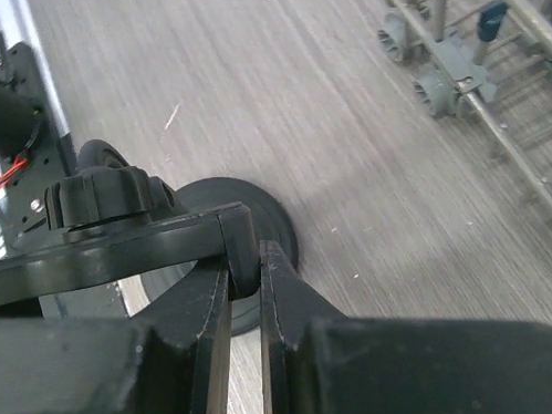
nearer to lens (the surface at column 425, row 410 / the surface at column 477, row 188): surface at column 425, row 410
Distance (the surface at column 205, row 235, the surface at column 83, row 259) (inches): 1.2
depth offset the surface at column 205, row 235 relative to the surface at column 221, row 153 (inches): -9.1
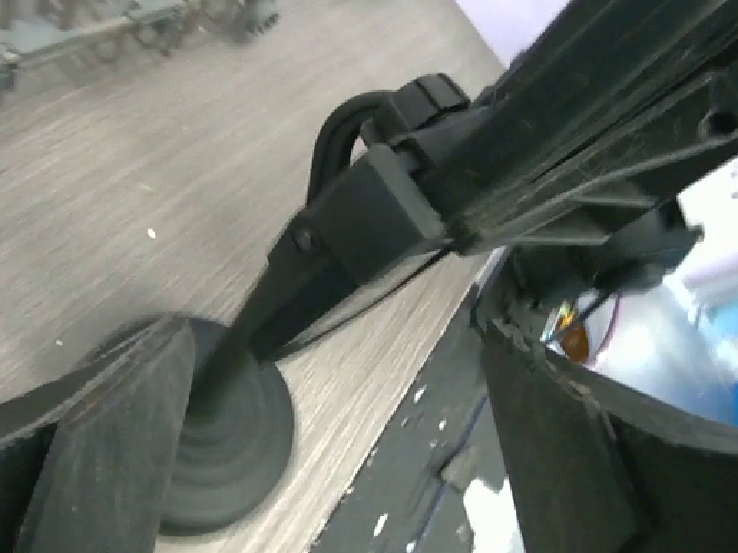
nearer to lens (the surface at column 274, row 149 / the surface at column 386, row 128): surface at column 386, row 128
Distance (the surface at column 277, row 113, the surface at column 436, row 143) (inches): 12.6
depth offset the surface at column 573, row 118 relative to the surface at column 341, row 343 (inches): -10.8
